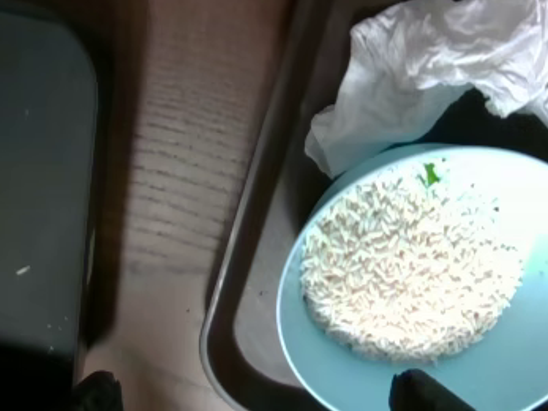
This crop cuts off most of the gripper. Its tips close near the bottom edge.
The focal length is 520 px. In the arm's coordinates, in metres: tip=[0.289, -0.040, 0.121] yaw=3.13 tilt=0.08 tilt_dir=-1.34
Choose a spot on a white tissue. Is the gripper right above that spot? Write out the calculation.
White tissue: at (529, 43)
Going straight down, the gripper lands at: (256, 185)
Offset right in the picture ≈ 0.082 m
Offset up in the picture ≈ 0.059 m
Picture right, in the arm's axes = (cos(yaw), sin(yaw)) = (cos(3.13), sin(3.13)) = (-1.000, 0.012)
Picture up, in the arm's axes = (-sin(yaw), cos(yaw)) = (-0.012, -1.000)
Move = offset right · picture right + offset up · picture up = 0.082 · (-1.000, 0.012) + 0.059 · (-0.012, -1.000) = (-0.083, -0.058) m
New position = tip + move = (0.289, -0.040) + (-0.083, -0.058) = (0.206, -0.098) m
Distance to move = √((-0.083)² + (-0.058)²) = 0.101 m
Lined up (within 0.02 m)? 0.101 ≥ 0.02, so no
